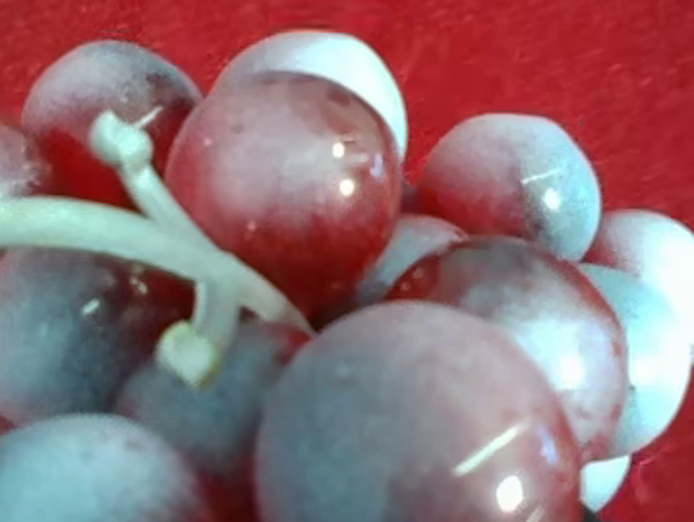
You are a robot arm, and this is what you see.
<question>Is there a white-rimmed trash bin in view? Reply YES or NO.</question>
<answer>NO.</answer>
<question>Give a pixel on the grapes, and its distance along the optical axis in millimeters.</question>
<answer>(287, 426), 77 mm</answer>
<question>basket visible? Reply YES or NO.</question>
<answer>NO.</answer>
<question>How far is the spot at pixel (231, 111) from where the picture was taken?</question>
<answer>Around 101 mm.</answer>
